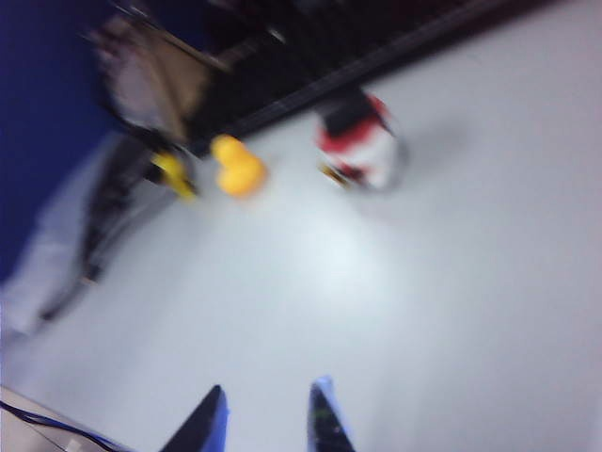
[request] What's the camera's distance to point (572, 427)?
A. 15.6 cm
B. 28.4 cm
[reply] A.
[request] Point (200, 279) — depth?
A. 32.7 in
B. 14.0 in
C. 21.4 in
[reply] B.
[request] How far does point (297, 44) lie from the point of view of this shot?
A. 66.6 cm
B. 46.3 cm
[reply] B.
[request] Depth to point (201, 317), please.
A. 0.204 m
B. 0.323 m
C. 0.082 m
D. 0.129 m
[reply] B.
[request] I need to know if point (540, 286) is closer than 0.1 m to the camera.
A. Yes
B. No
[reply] B.
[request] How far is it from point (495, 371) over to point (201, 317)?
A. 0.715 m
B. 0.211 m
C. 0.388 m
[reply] B.
